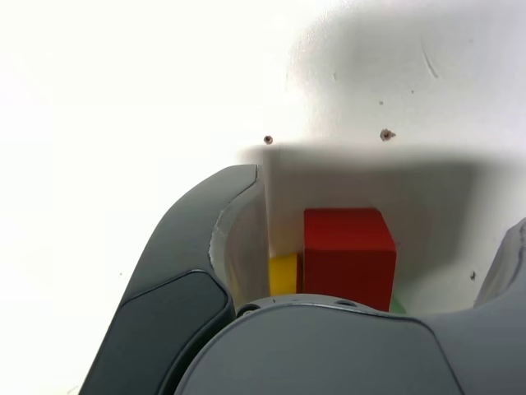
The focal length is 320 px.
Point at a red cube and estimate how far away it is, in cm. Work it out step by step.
Position in the image: (348, 254)
Edges: (303, 251), (395, 261)
Size in the image = √((395 - 303)² + (261 - 251)²) = 93 px
Real size ≈ 3.9 cm
Depth = focal length × real size / size in the image = 320 × 3.9 / 93 = 13.4 cm
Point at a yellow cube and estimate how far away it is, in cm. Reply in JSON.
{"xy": [283, 272], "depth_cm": 18.3}
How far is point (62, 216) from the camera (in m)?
0.201
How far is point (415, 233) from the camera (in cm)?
17.7
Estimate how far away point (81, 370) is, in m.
0.267
